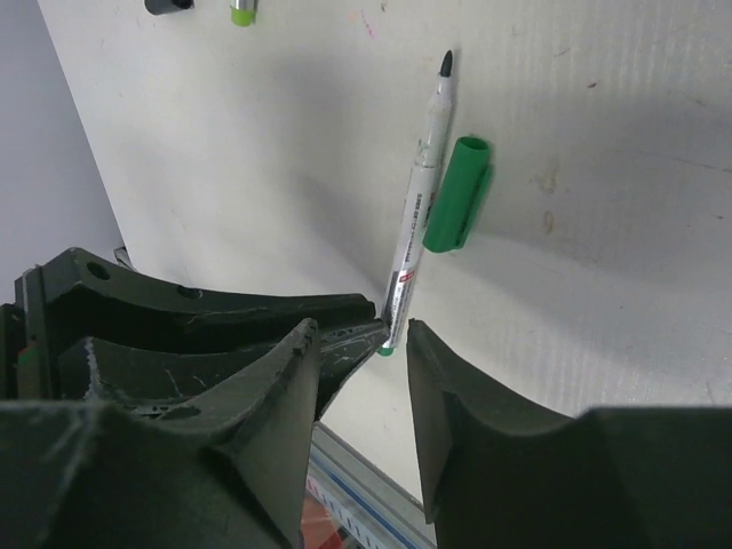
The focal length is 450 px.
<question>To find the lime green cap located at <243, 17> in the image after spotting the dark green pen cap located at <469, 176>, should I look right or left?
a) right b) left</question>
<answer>b</answer>
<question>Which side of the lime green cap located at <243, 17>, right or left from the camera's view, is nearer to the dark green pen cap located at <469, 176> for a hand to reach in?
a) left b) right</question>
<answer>b</answer>
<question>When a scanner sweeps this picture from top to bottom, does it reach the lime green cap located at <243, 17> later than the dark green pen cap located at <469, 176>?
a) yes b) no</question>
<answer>b</answer>
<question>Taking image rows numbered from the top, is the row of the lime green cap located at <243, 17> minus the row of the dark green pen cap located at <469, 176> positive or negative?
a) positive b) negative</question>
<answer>b</answer>
